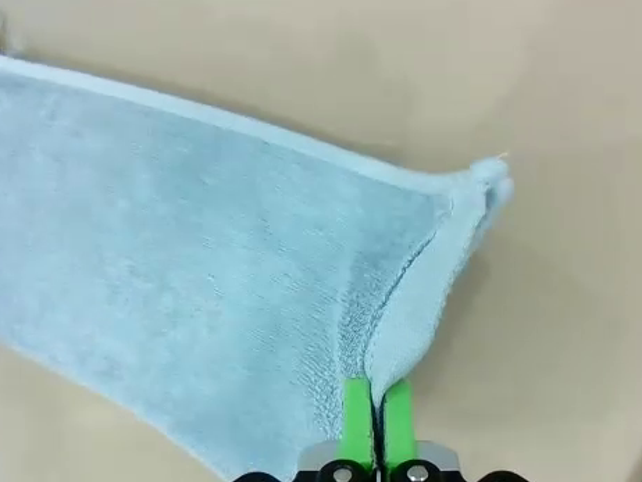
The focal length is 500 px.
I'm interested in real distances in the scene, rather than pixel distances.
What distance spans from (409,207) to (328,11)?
0.099 m

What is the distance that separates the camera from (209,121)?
23.3 centimetres

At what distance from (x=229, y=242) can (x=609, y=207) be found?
17.7cm

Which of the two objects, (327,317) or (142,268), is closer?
(327,317)

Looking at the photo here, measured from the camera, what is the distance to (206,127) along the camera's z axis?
23.2 centimetres

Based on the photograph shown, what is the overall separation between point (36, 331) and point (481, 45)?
293 millimetres

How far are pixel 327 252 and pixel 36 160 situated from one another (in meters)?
0.176

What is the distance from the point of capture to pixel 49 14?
0.240 meters

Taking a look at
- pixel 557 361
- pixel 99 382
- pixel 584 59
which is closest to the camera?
pixel 584 59

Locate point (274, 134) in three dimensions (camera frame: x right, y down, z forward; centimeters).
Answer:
(-2.1, -4.8, 22.4)

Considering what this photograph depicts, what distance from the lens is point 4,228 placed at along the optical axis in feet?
0.869

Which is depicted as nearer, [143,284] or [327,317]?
[327,317]

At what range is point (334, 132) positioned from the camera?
0.743 ft

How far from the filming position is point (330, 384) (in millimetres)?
223

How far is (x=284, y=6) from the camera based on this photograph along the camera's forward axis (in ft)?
0.722

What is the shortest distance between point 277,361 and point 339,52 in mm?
145

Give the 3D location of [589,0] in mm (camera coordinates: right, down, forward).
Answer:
(122, -116, 195)

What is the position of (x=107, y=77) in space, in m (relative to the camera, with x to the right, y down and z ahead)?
(-0.113, -0.087, 0.241)

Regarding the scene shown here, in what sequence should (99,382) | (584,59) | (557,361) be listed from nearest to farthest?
1. (584,59)
2. (557,361)
3. (99,382)

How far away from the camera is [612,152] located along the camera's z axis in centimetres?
20.6

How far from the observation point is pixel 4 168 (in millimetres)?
258

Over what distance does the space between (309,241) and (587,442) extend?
0.187 meters

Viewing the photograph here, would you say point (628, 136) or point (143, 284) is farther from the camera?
point (143, 284)
